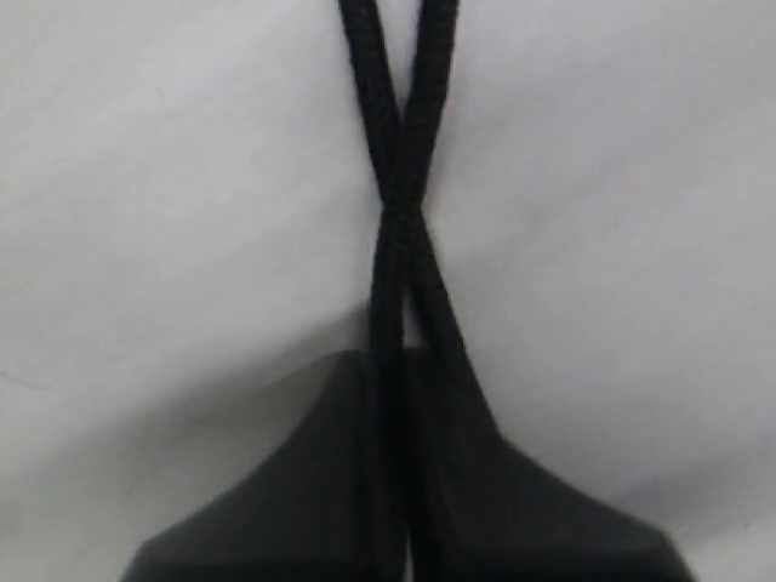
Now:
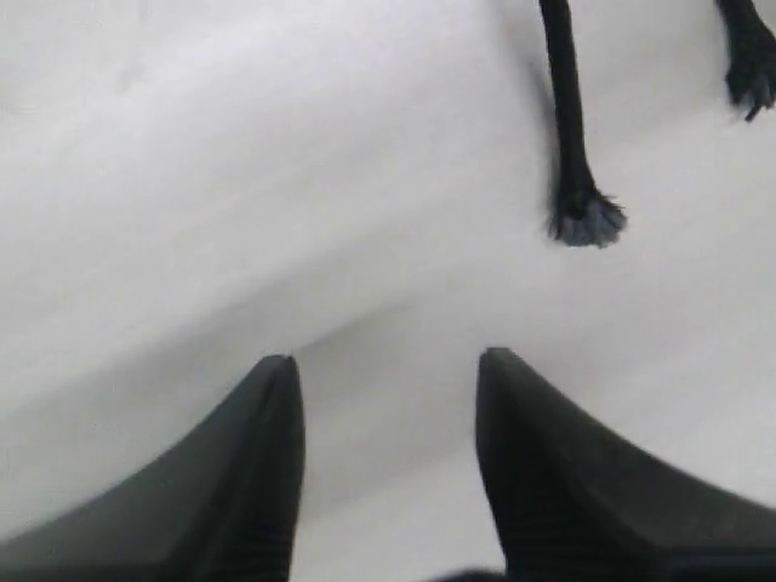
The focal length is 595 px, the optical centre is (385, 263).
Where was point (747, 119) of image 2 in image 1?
out of view
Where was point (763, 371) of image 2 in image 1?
out of view
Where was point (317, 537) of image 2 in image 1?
out of view
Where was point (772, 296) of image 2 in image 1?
out of view
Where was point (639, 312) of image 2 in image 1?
out of view
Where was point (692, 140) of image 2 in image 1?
out of view
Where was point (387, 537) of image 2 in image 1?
out of view
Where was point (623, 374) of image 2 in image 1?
out of view
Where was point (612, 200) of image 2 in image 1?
out of view
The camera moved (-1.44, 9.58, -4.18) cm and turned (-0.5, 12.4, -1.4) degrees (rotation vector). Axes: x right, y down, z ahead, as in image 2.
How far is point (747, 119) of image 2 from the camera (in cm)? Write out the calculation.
Match in image 1: out of view, so can't triangulate
Depth ≈ 18.4 cm
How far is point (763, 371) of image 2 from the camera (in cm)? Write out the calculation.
Match in image 1: out of view, so can't triangulate
Depth ≈ 20.7 cm
